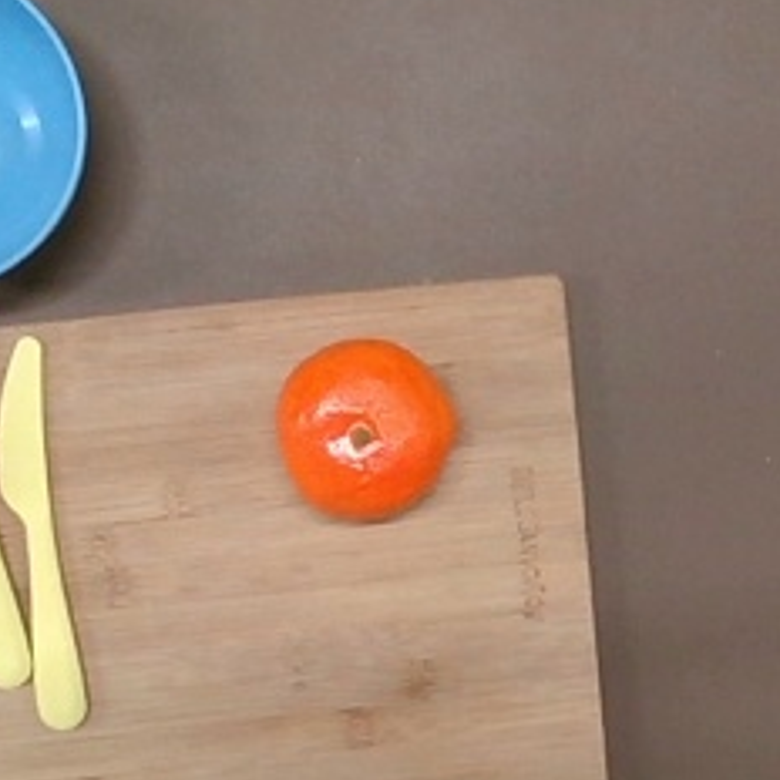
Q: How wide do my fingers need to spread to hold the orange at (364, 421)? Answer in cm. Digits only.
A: 7.0
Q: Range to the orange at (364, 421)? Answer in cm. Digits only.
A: 51.6
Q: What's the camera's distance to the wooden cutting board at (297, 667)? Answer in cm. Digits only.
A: 58.1
